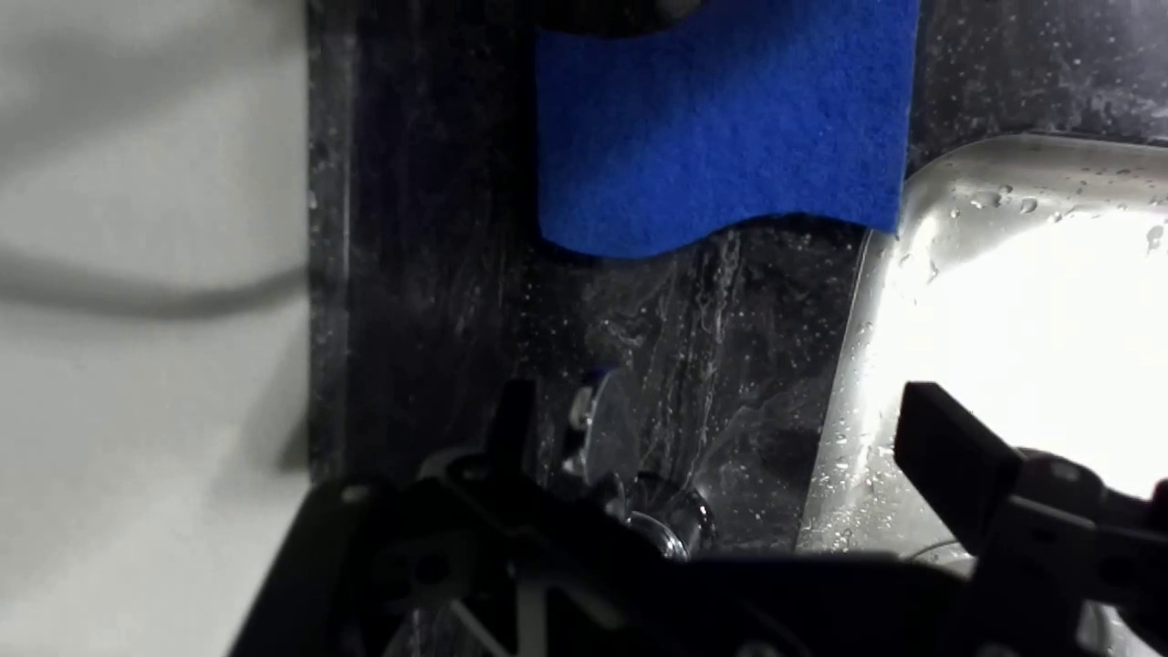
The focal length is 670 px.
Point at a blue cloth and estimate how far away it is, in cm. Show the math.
Position in the image: (724, 119)
Edges: (538, 131), (907, 124)
Apparent size = sqrt((907 - 538)^2 + (131 - 124)^2) = 369 px
Actual size: about 10.9 cm
Distance = focal length * actual size / apparent size = 670 * 10.9 / 369 = 19.8 cm
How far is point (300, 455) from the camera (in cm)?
17.1
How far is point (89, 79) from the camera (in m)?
0.108
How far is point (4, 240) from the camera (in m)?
0.101
